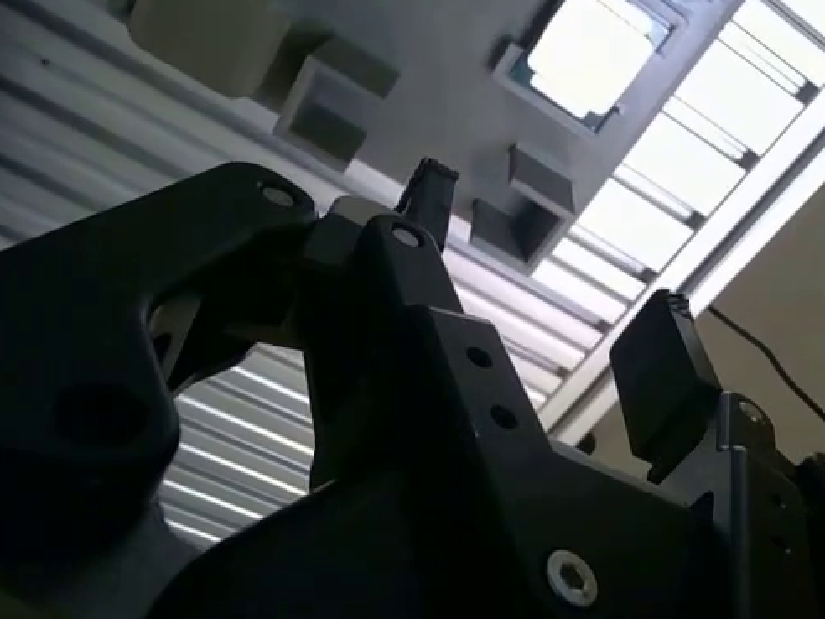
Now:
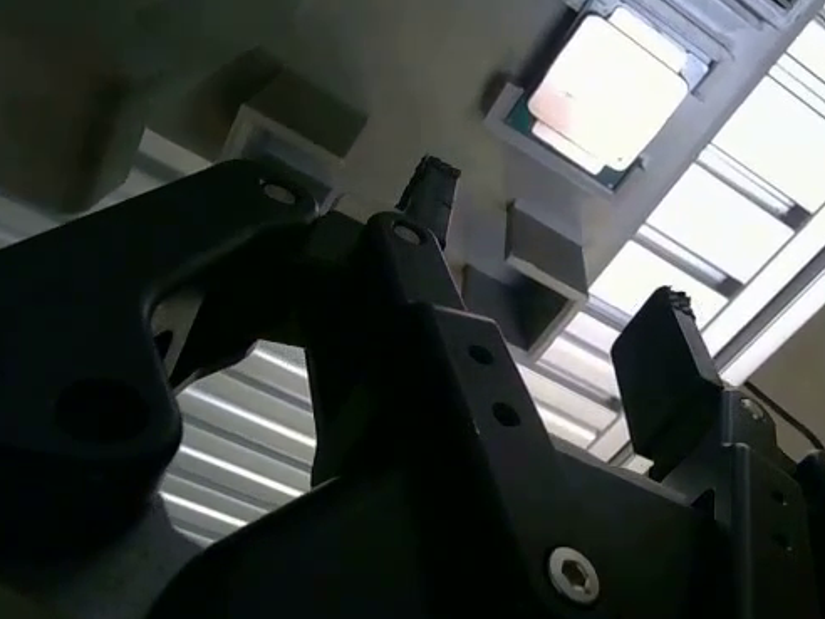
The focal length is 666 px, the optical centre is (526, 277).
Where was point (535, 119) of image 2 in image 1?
[533, 73]
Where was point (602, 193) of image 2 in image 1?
[587, 135]
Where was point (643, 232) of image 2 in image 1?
[620, 171]
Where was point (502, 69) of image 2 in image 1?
[505, 32]
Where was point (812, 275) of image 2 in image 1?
[762, 210]
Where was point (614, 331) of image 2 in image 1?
[599, 258]
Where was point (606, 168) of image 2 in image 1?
[590, 113]
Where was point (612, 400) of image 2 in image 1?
[600, 323]
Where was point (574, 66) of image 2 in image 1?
[563, 29]
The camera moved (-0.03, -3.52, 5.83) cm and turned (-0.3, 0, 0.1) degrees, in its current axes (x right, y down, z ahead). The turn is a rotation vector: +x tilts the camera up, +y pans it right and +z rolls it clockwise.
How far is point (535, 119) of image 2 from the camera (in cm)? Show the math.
In image 1: (533, 73)
Lens distortion: small
Without the rotation = (533, 73) rotated by (0.3, 0, -0.1) degrees = (533, 69)
Shift in y = 69 − 119 = -50 px
Pixels from centre = 69 − 277 = -208 px
Depth = (focal length × move down − pixels from centre × move ahead) ÷ shift = (666 × (-3.52) − (-208) × 5.83) ÷ (-50) = (-2344.32 − (-1212.64)) ÷ (-50) = -1131.68 ÷ (-50) = 22.6 cm
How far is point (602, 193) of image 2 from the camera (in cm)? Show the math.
In image 1: (587, 135)
Lens distortion: small
Without the rotation = (587, 135) rotated by (0.3, 0, -0.1) degrees = (587, 131)
Shift in y = 131 − 193 = -62 px
Pixels from centre = 131 − 277 = -146 px
Depth = (focal length × move down − pixels from centre × move ahead) ÷ shift = (666 × (-3.52) − (-146) × 5.83) ÷ (-62) = (-2344.32 − (-851.18)) ÷ (-62) = -1493.14 ÷ (-62) = 24.1 cm
